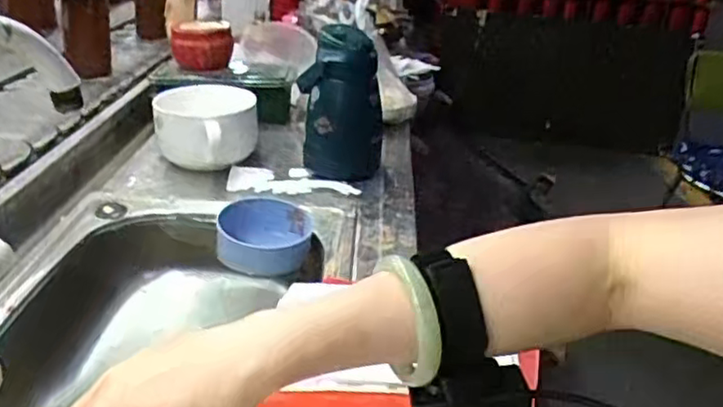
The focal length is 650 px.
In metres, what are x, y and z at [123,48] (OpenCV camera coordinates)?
(-0.550, -0.358, 1.509)

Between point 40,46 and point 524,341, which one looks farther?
point 40,46

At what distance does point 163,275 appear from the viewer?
2.507 feet

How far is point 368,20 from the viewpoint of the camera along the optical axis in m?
1.058

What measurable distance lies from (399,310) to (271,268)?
38.7 cm

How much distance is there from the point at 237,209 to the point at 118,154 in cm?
33.5

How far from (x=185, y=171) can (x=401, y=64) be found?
2.350 ft

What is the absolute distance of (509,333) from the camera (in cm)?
37.2

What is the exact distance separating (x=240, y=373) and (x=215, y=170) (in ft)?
2.092

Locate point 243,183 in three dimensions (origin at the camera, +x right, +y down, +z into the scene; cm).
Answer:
(-16.2, -2.7, 88.9)

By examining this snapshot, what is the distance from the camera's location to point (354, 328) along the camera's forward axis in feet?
1.131

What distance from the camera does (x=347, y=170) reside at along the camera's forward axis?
931mm

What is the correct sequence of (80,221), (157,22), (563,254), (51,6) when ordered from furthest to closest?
(157,22)
(51,6)
(80,221)
(563,254)

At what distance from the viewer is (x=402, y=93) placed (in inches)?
44.77

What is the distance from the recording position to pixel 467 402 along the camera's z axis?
0.375 m

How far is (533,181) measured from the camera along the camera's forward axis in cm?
282.2

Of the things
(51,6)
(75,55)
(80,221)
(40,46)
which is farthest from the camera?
(51,6)

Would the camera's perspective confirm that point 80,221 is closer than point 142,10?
Yes

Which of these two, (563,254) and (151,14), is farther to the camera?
(151,14)

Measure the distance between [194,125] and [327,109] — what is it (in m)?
0.179

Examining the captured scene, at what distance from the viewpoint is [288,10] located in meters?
1.651

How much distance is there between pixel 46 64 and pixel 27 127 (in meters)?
0.456

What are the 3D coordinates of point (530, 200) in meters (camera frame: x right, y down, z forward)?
(0.723, -0.012, 2.781)
